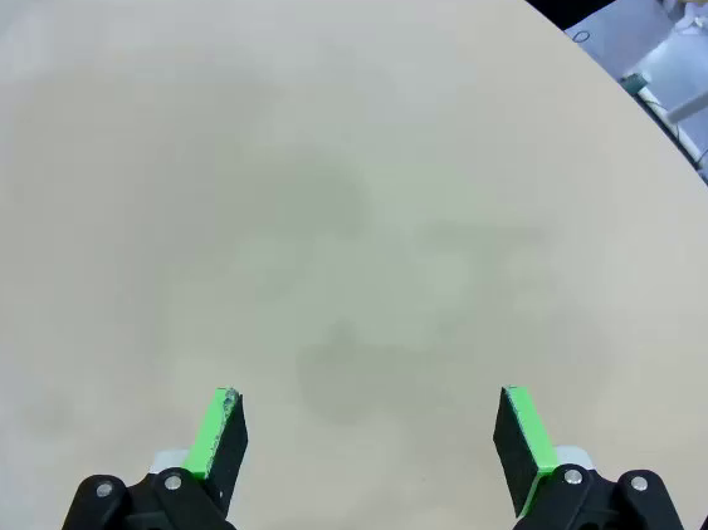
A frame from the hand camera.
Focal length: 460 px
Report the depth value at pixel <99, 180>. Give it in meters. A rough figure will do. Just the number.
0.24

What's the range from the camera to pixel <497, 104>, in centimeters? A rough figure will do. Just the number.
29

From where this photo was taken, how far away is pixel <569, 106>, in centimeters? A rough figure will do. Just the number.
30

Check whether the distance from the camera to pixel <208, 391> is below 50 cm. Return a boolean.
True

